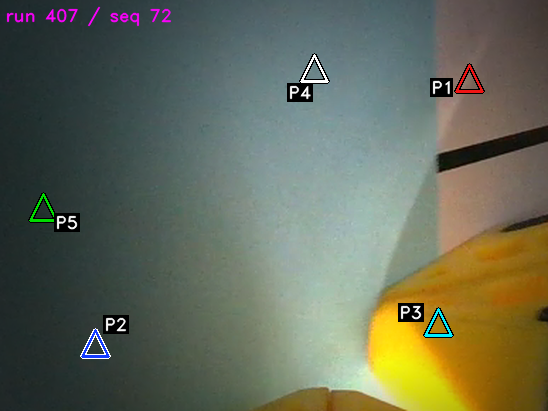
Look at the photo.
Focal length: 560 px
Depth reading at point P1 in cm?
approx. 11.5 cm
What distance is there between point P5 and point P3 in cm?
approx. 6.5 cm
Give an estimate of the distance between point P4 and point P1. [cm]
approx. 4.0 cm
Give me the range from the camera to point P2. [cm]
approx. 8.2 cm
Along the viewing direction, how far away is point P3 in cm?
approx. 9.5 cm
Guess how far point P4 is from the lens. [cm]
approx. 9.5 cm
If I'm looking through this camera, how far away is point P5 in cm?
approx. 7.6 cm
